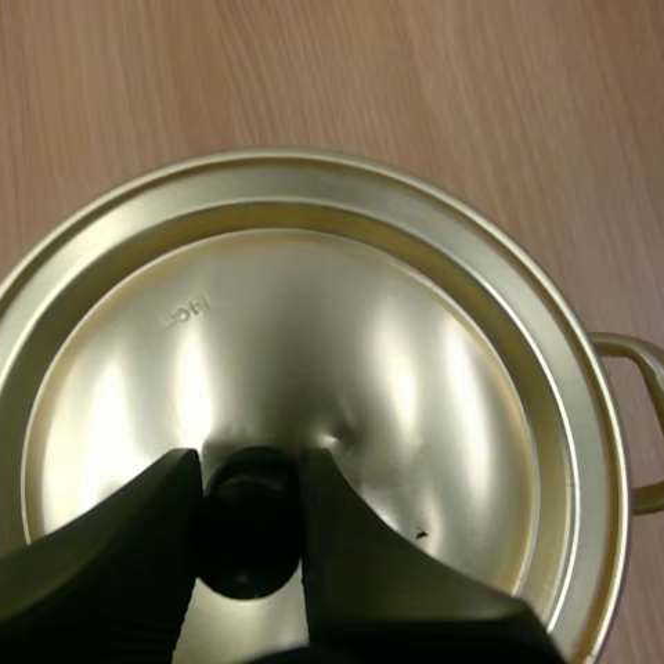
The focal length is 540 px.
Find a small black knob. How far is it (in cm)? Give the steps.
Pixel: (251, 547)
Edges: (249, 448), (249, 599)
Size in the image = 599 − 448 = 151 px
Physical size ≈ 3.3 cm
Distance from the camera = focal length × physical size / size in the image = 540 × 3.3 / 151 = 11.8 cm
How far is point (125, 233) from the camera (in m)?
0.146
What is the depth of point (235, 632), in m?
0.135
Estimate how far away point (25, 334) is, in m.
0.144
